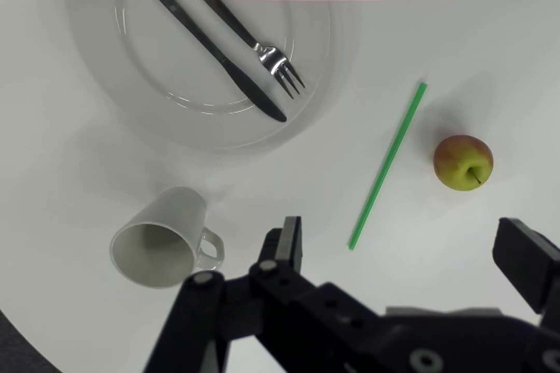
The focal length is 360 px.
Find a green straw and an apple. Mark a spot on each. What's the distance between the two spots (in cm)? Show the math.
Green straw: pixel (422, 84), depth ≈ 42.1 cm
Apple: pixel (462, 156), depth ≈ 40.5 cm
Difference in the image plane ≈ 9.5 cm
Depth difference = 42.1 - 40.5 = 1.6 cm
Straight-line distance = sqrt(difference in the image plane^2 + depth difference^2) = sqrt(9.5^2 + 1.6^2) = 9.6 cm
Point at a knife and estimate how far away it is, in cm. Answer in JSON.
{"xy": [254, 94], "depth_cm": 39.1}
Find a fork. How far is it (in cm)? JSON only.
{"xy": [275, 61], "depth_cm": 38.2}
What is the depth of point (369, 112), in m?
0.434
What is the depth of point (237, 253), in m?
0.512
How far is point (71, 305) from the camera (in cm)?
53.7
